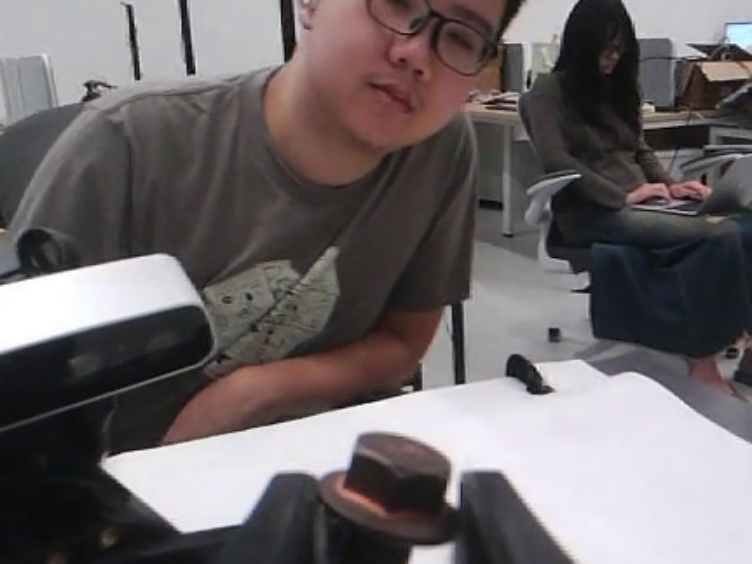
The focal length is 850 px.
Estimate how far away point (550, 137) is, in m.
2.762
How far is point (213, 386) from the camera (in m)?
0.782
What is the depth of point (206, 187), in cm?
71.9
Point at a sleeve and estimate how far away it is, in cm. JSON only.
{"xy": [77, 196], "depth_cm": 68.1}
